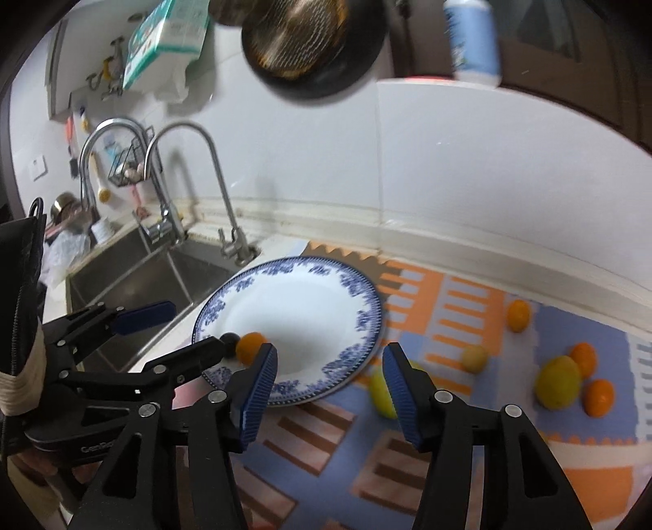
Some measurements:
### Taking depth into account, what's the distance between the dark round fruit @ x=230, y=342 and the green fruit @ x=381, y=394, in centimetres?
Around 15.6 centimetres.

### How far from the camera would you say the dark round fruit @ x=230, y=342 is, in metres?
Around 0.236 metres.

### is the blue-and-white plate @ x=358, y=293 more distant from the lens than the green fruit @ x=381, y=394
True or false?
True.

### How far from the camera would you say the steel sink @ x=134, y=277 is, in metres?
Around 0.456 metres.

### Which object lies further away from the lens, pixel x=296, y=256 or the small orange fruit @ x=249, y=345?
Pixel x=296, y=256.

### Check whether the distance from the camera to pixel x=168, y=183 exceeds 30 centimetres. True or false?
True.

